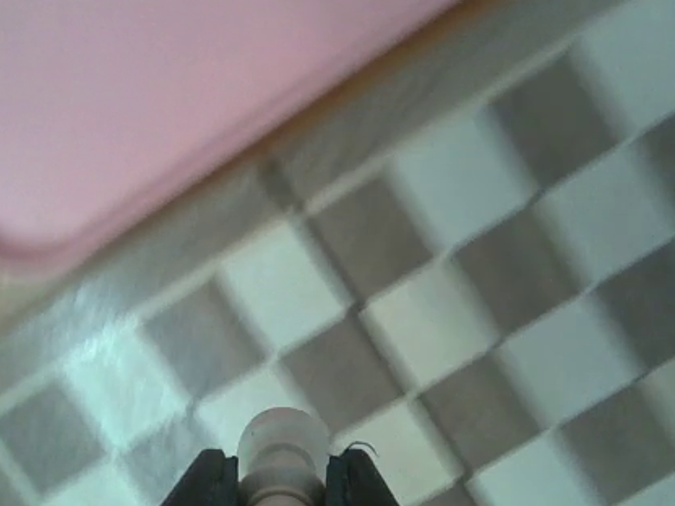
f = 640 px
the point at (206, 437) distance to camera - 191 millimeters
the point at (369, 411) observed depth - 191 millimeters
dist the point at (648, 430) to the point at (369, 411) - 82 millimeters
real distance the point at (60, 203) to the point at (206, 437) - 90 millimeters
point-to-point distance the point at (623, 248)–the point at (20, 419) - 188 millimeters
